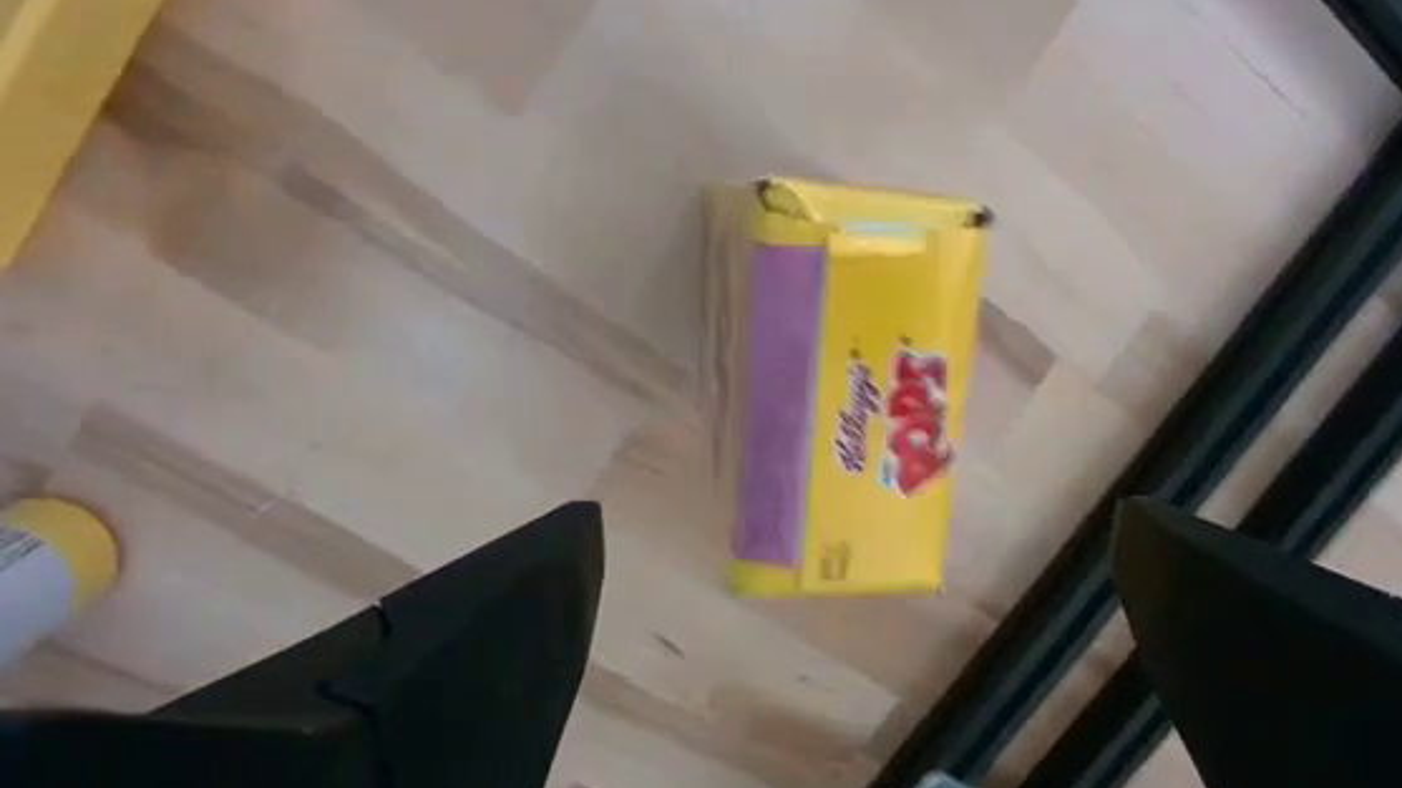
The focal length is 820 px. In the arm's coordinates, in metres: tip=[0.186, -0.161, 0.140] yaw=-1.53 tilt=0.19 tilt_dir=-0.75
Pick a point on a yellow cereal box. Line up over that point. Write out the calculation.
Yellow cereal box: pixel (846, 388)
Where the gripper would land: (840, 481)
Offset right in the image ~ 0.001 m
Offset up in the image ~ 0.016 m
Image right, in the arm's axes = (cos(yaw), sin(yaw)) = (cos(-1.53), sin(-1.53)) = (0.041, -0.999)
Image up, in the arm's axes = (-sin(yaw), cos(yaw)) = (0.999, 0.041)
Move = offset right * image right + offset up * image up = 0.001 * (0.041, -0.999) + 0.016 * (0.999, 0.041) = (0.016, 0.000) m
Target = tip + move = (0.186, -0.161) + (0.016, 0.000) = (0.202, -0.161) m
Length of the move = sqrt(0.016**2 + 0.000**2) = 0.016 m
Lined up before moving (within 0.02 m)? 0.016 < 0.02, so yes
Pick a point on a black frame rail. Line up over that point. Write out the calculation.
Black frame rail: pixel (1310, 333)
Where the gripper would land: (840, 481)
Offset right in the image ~ 0.180 m
Offset up in the image ~ 0.007 m
Image right, in the arm's axes = (cos(yaw), sin(yaw)) = (cos(-1.53), sin(-1.53)) = (0.041, -0.999)
Image up, in the arm's axes = (-sin(yaw), cos(yaw)) = (0.999, 0.041)
Move = offset right * image right + offset up * image up = 0.180 * (0.041, -0.999) + 0.007 * (0.999, 0.041) = (0.014, -0.180) m
Target = tip + move = (0.186, -0.161) + (0.014, -0.180) = (0.200, -0.341) m
Length of the move = sqrt(0.014**2 + (-0.180)**2) = 0.181 m
Lined up before moving (within 0.02 m)? 0.181 >= 0.02, so no
